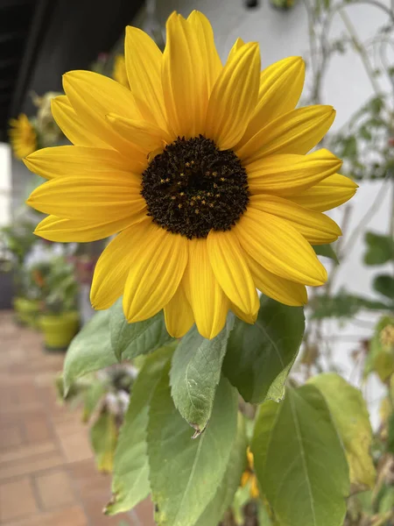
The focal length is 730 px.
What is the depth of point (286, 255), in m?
0.30
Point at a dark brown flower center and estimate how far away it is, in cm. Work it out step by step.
Position in the image: (195, 188)
Endpoints: (142, 183), (249, 192)
Apparent span = √((249 - 142)² + (192 - 183)²) = 107 px
Physical span ≈ 4.9 cm
Distance = focal length · physical span / apparent span = 730 · 4.9 / 107 = 33.4 cm
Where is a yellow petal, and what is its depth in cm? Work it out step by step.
Position in the image: (184, 79)
Endpoints: (179, 15), (188, 137)
Apparent span = √((188 - 179)² + (137 - 15)²) = 122 px
Physical span ≈ 5.0 cm
Distance = focal length · physical span / apparent span = 730 · 5.0 / 122 = 29.9 cm
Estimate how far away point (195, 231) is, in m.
0.33
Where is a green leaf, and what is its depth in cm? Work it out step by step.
Position in the image: (135, 438)
Endpoints: (119, 512), (159, 349)
Apparent span = √((159 - 119)² + (512 - 349)²) = 168 px
Physical span ≈ 9.1 cm
Distance = focal length · physical span / apparent span = 730 · 9.1 / 168 = 39.5 cm
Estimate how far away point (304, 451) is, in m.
0.37
